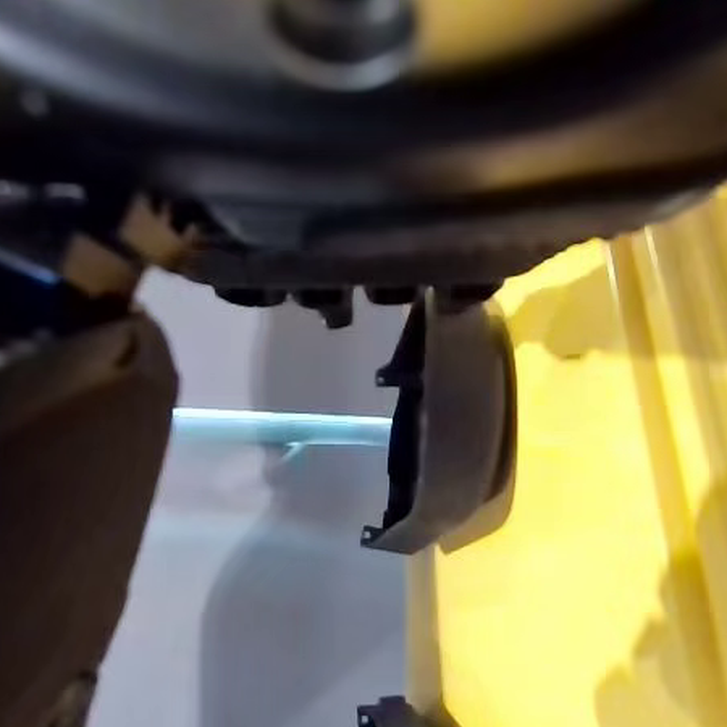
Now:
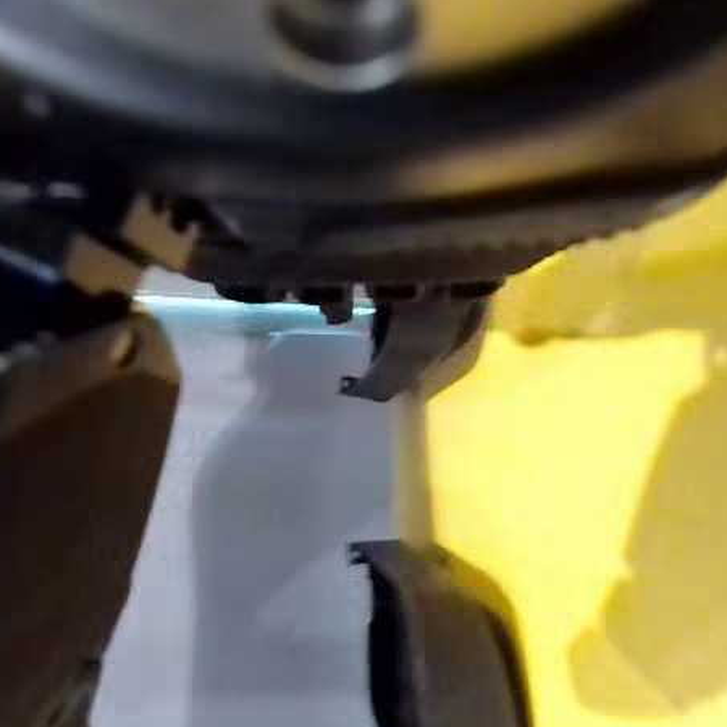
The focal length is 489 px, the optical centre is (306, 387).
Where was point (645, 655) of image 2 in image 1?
out of view
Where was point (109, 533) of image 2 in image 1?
on the gripper
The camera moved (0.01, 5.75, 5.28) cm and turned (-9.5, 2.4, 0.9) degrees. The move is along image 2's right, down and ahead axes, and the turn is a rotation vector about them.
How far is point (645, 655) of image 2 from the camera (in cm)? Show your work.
Match in image 1: out of view, so can't triangulate
Estimated depth ≈ 12.4 cm
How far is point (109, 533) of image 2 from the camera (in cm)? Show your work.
Match in image 1: it moves with the camera, so can't triangulate
Estimated depth ≈ 7.4 cm
